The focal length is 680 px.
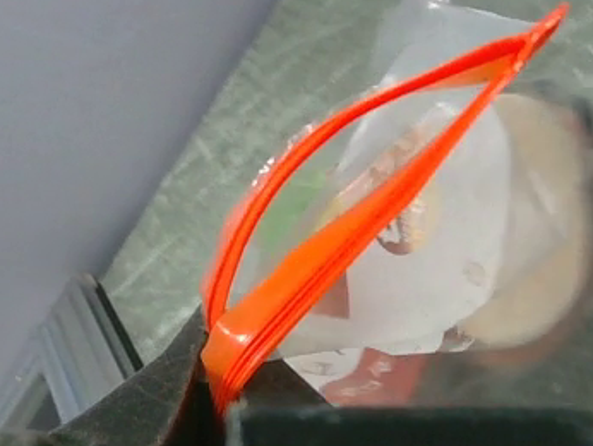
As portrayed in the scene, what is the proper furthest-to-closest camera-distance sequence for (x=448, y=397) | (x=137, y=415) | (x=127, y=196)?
(x=127, y=196)
(x=448, y=397)
(x=137, y=415)

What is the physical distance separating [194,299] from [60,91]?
22.3 cm

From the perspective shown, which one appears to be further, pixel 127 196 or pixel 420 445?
pixel 127 196

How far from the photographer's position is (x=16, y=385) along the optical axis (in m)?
0.716

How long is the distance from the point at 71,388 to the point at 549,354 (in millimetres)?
465

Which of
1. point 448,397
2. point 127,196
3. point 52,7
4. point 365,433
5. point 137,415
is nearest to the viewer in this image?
point 365,433

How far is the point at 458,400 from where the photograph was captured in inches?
15.26

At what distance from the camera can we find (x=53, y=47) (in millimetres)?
572

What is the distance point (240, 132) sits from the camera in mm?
600

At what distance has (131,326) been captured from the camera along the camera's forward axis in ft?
2.031

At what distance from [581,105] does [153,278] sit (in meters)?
0.389

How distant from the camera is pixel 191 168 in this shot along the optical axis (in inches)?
24.96

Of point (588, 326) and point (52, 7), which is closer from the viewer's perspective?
point (588, 326)

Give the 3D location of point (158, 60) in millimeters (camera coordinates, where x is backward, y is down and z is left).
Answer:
(-628, -152, 130)

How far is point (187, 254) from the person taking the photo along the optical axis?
596 mm

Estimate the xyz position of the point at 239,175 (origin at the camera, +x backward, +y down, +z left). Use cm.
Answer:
(-58.3, -4.1, 5.0)

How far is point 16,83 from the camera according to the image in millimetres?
571

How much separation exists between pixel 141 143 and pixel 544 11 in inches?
15.31

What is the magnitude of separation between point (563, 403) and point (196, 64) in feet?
1.484

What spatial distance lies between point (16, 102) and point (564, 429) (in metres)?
0.614

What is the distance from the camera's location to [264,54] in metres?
0.612

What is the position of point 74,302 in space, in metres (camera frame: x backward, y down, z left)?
(-0.690, 0.083, 0.232)

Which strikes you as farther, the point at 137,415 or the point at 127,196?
the point at 127,196
